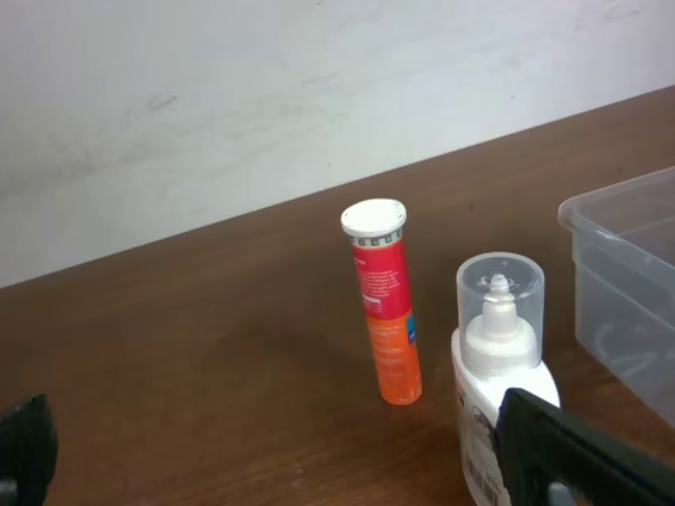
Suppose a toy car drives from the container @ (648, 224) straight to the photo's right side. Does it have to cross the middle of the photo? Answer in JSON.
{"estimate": "no"}
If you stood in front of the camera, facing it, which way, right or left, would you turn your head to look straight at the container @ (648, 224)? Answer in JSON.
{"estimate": "left"}
